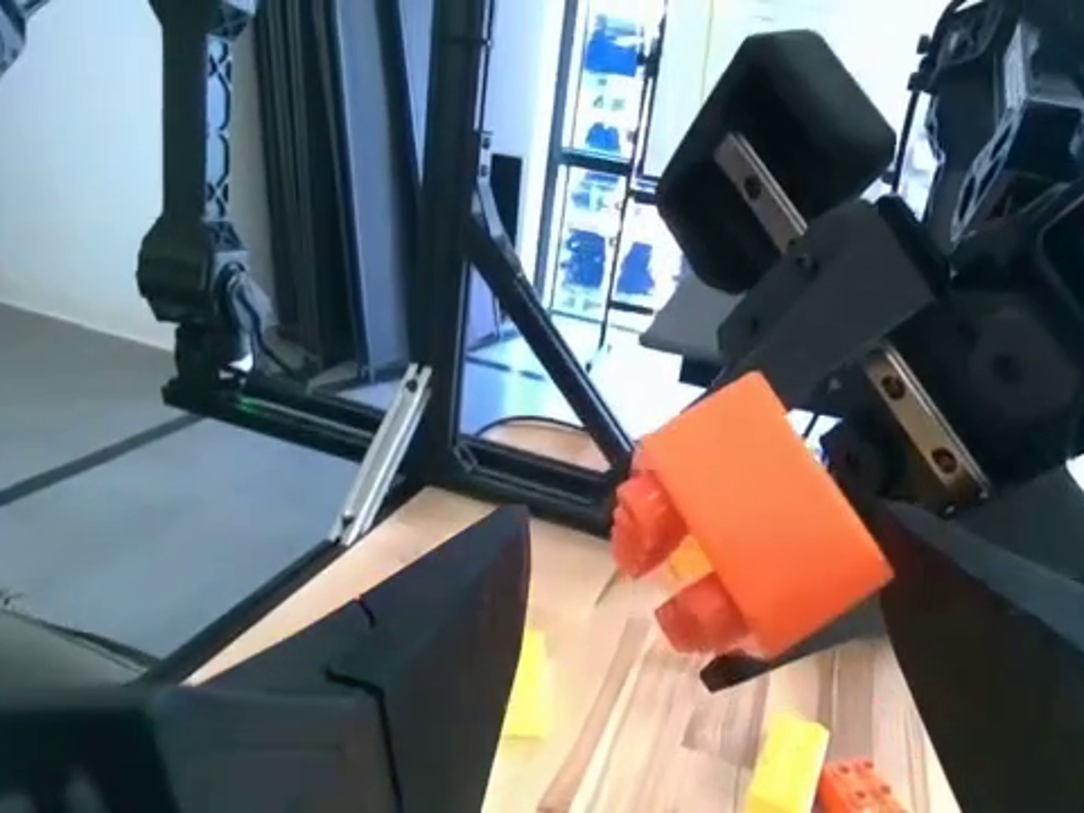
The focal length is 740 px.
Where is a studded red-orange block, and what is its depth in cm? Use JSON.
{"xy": [728, 486], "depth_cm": 9.9}
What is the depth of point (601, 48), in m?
3.135
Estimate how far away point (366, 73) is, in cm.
252.0
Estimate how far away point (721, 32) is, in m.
2.780
